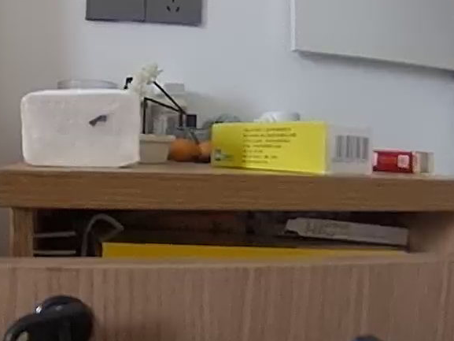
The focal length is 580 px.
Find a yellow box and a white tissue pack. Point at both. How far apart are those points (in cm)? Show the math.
Yellow box: pixel (308, 147), depth ≈ 43.6 cm
White tissue pack: pixel (68, 126), depth ≈ 43.3 cm
Difference in the image plane ≈ 18.4 cm
Depth difference = 43.6 − 43.3 = 0.3 cm
Total distance = √(difference in the image plane² + depth difference²) = √(18.4² + 0.3²) = 18.4 cm
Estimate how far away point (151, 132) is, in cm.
81.1
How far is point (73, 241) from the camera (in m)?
0.447
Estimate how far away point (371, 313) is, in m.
0.241
